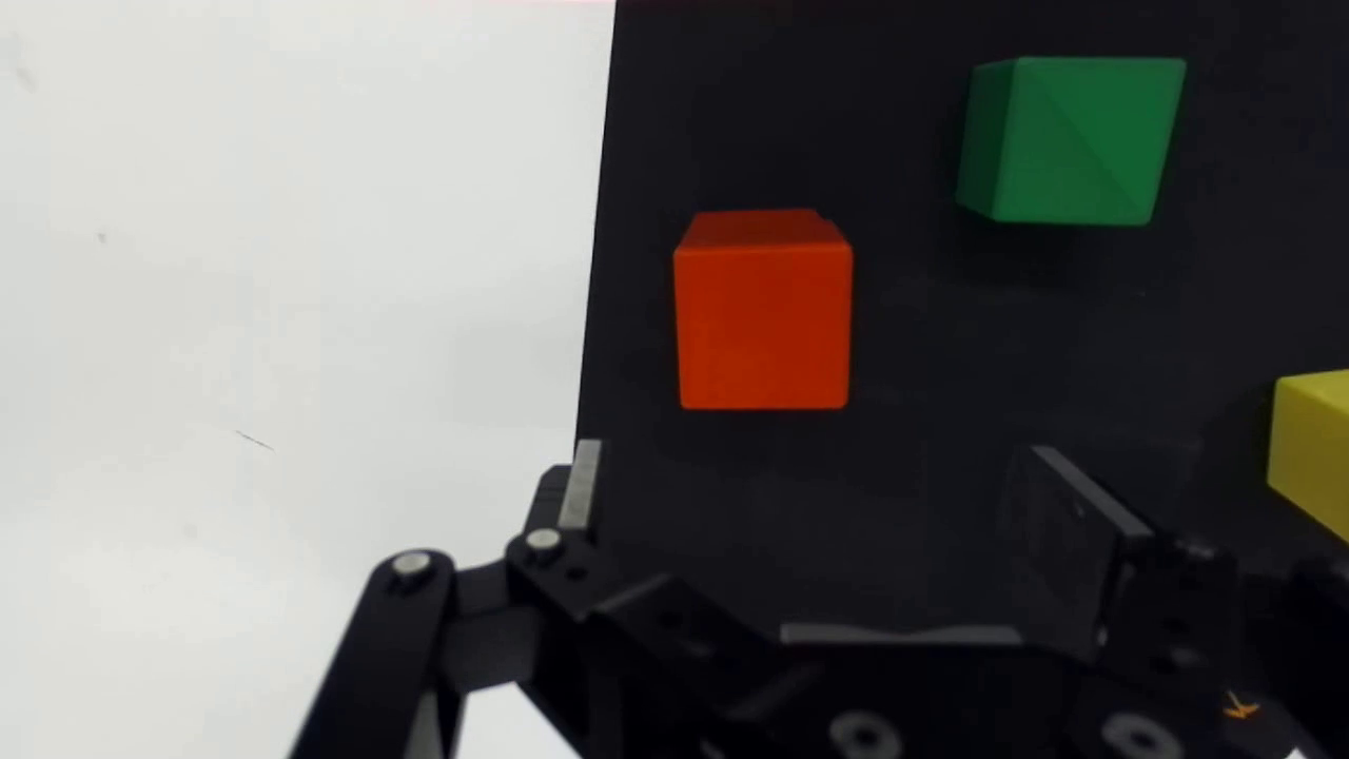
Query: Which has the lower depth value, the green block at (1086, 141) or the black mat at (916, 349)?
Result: green block
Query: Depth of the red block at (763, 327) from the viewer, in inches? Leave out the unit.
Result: 8.7
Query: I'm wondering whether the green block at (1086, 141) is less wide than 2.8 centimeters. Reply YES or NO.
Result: NO
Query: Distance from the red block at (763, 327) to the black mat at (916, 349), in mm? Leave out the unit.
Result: 134
